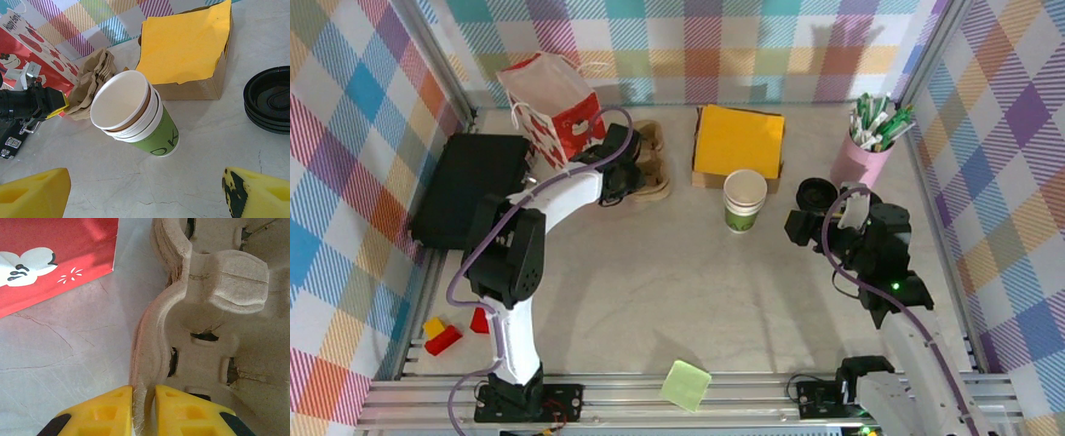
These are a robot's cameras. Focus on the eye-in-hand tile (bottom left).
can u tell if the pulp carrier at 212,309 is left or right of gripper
Right

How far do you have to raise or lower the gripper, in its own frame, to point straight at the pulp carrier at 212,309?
Up: 3.4 centimetres

